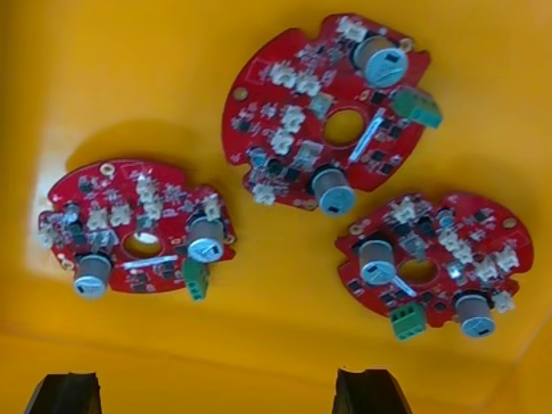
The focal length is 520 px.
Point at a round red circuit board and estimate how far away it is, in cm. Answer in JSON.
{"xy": [256, 118], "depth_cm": 21.9}
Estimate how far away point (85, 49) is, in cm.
21.7
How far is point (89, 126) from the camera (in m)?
0.23
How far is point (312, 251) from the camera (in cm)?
26.4
